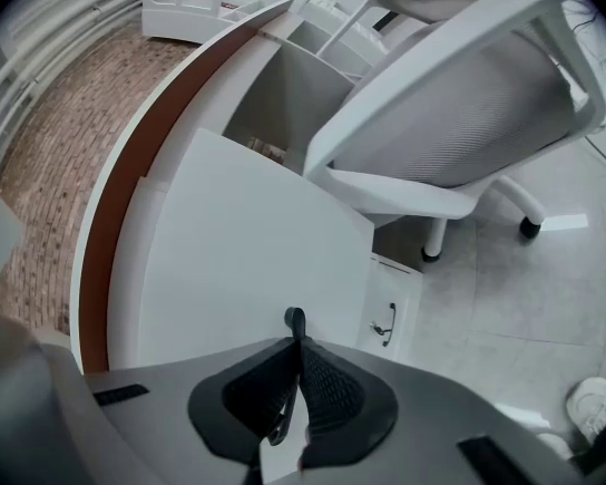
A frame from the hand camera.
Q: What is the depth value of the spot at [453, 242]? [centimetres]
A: Looking through the camera, the spot at [453, 242] is about 43.0 cm away.
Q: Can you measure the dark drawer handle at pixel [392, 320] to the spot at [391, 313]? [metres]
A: A string stretched from the dark drawer handle at pixel [392, 320] to the spot at [391, 313] would measure 0.022 m.
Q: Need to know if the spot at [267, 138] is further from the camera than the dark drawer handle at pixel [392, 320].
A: Yes.
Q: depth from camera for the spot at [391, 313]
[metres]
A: Seen from the camera, the spot at [391, 313] lies at a depth of 0.393 m.
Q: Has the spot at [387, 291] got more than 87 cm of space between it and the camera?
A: No.
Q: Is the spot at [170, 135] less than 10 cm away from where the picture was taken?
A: No.
